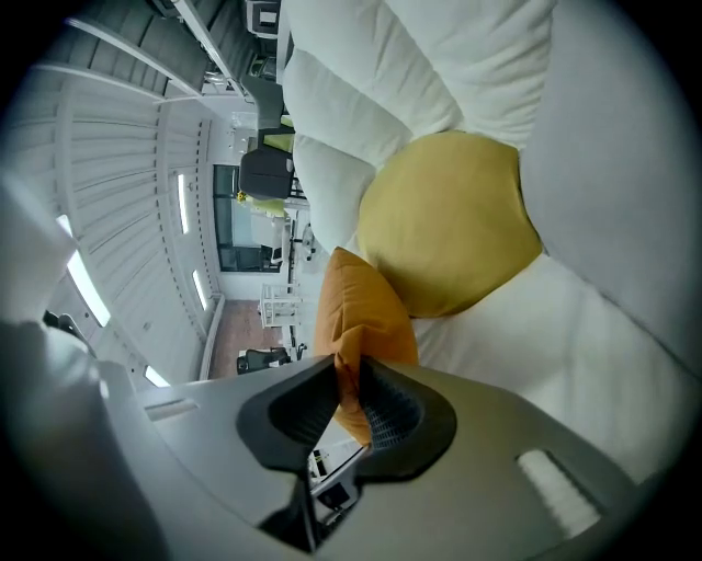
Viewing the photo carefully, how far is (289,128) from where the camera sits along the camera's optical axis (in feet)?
2.068

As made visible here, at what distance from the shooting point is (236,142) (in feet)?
9.244

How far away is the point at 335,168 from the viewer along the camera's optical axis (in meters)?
0.392

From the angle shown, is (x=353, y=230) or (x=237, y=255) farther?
(x=237, y=255)

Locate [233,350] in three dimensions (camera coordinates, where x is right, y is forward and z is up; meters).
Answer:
(-3.300, 3.837, -2.075)

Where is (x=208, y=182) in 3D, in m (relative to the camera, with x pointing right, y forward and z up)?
(-3.923, 3.383, 2.561)

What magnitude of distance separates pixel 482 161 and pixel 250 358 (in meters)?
3.032

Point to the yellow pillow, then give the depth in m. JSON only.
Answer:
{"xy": [450, 225], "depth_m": 0.194}

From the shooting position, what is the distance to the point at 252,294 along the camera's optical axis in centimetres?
538.1

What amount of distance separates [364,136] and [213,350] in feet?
18.272

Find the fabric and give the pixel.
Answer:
[353,378]

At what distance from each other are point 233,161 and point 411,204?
16.759ft

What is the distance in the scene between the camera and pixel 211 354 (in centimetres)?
345.9

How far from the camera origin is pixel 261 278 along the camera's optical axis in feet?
17.233

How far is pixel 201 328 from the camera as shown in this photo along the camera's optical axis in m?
3.459

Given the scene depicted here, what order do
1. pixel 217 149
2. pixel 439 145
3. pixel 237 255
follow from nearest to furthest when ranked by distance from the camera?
pixel 439 145 → pixel 217 149 → pixel 237 255

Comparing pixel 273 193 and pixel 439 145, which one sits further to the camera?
pixel 273 193

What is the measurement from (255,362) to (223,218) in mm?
4330

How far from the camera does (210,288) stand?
4512 millimetres
